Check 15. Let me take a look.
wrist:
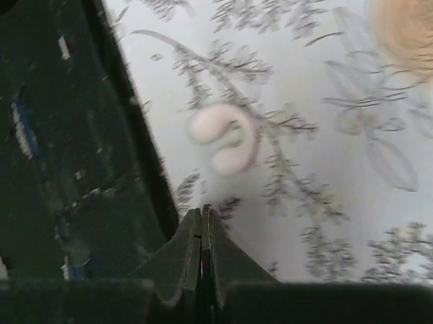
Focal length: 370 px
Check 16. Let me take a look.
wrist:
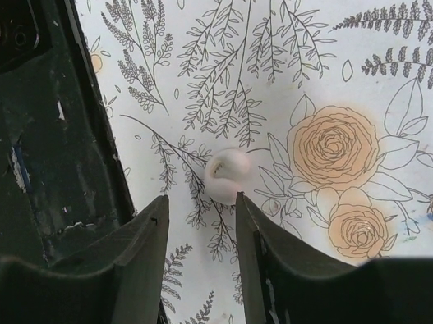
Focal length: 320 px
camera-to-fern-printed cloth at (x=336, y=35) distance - 14.7 cm
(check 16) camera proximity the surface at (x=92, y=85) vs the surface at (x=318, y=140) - the surface at (x=318, y=140)
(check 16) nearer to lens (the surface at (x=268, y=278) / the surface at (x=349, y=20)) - the surface at (x=268, y=278)
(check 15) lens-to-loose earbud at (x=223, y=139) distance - 14.7 cm
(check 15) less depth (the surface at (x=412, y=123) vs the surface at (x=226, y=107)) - the surface at (x=412, y=123)
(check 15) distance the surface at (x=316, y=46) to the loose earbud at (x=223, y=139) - 4.8 cm
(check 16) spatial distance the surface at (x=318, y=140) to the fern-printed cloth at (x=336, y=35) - 4.9 cm
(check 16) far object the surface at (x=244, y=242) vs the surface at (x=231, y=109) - the surface at (x=231, y=109)
